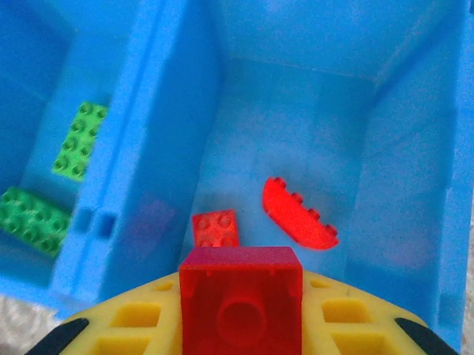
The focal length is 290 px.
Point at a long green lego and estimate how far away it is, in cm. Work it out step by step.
Pixel: (71, 163)
Opposite edges: (66, 176), (93, 103)
Apparent size = sqrt((93 - 66)**2 + (176 - 103)**2) = 78 px
Physical size ~ 6.3 cm
Depth = focal length * physical size / apparent size = 290 * 6.3 / 78 = 23.4 cm
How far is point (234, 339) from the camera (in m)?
0.066
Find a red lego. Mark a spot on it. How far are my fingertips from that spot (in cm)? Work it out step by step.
Where the fingertips would meet: at (241, 287), depth ~ 9.3 cm
Red lego: at (242, 291), depth ~ 6.6 cm
Ahead = object depth - fingertip depth = 6.6 - 9.3 = -2.7 cm
Right of the fingertips ~ 0.0 cm
Down from the fingertips ~ -0.9 cm
Straight-line distance = sqrt(ahead**2 + right**2 + down**2) = sqrt((-2.7)**2 + 0.0**2 + (-0.9)**2) = 2.8 cm
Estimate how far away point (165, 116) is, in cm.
15.1
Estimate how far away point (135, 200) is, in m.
0.136
